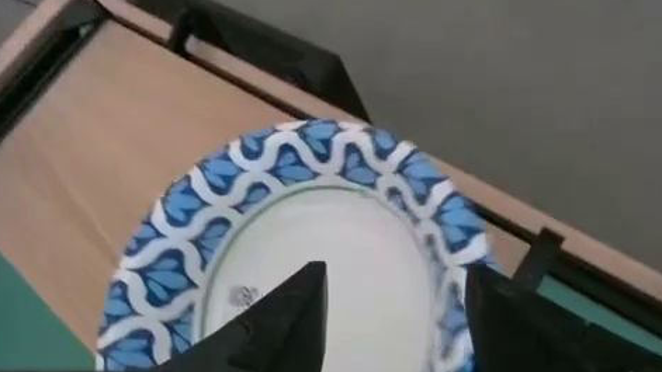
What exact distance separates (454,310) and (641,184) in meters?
1.134

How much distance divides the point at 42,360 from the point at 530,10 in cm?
145.3

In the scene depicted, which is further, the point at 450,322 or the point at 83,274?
the point at 83,274

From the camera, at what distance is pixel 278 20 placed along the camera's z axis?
163.8cm

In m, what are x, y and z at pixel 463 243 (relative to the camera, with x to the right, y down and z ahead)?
(0.059, 0.026, 0.199)

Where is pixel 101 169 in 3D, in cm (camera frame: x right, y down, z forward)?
(-16.9, -1.2, 34.6)

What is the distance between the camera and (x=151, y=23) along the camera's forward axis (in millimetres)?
612

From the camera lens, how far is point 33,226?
342 millimetres

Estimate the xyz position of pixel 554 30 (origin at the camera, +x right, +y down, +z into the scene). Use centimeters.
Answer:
(65.6, -45.7, 131.3)

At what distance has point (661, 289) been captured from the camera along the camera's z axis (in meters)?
0.317

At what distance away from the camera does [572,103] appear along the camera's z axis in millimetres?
1206

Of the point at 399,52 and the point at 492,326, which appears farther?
the point at 399,52

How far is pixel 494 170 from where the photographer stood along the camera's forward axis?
118.8 cm

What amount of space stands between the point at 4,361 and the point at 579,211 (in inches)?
44.71

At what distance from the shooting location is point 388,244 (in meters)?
0.243

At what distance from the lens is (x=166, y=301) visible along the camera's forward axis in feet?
0.805

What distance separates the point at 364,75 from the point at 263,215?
48.49 inches

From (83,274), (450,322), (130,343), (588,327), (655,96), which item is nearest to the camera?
(588,327)

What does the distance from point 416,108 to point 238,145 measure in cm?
113.3

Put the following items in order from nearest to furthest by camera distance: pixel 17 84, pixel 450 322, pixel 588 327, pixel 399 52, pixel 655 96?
pixel 588 327 → pixel 450 322 → pixel 17 84 → pixel 655 96 → pixel 399 52

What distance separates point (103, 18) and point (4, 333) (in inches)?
15.94

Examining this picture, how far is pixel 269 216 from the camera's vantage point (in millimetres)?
266

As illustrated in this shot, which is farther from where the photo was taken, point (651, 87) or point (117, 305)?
point (651, 87)
